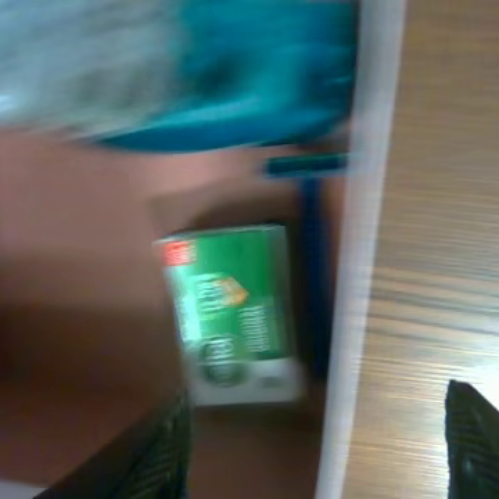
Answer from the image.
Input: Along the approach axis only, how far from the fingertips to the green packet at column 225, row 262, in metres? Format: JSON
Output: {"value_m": 0.111}
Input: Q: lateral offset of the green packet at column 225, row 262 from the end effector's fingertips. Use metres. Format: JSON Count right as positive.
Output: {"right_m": -0.036}
